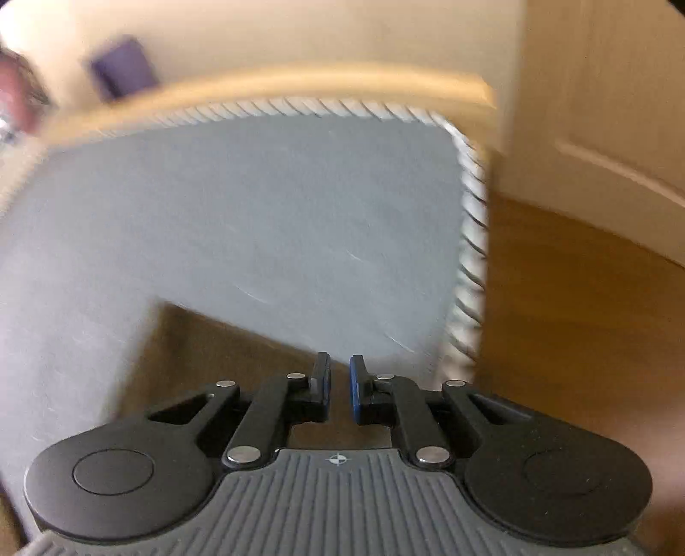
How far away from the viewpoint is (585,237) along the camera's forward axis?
0.82 m

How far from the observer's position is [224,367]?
0.25 meters

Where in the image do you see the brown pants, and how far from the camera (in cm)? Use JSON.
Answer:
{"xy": [205, 350], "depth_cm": 26.5}

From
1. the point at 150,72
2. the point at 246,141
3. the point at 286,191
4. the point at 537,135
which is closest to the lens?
the point at 286,191

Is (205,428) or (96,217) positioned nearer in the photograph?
(205,428)

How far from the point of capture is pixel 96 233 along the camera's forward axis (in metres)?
0.40

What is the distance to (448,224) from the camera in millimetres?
291

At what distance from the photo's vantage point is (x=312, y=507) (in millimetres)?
45

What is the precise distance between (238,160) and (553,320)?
2.821 ft

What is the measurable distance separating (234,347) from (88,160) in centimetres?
76.5

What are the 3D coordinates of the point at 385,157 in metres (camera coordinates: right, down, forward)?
(0.058, -0.157, 0.351)

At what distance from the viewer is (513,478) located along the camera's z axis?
1.78 inches

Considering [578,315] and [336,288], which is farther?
[578,315]

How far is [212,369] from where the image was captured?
0.836ft

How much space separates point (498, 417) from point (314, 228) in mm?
267

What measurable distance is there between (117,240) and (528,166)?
1.06 m

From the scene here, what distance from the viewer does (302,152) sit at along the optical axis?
38.1cm

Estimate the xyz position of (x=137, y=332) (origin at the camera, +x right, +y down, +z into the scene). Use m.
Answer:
(-0.208, 0.044, 0.287)
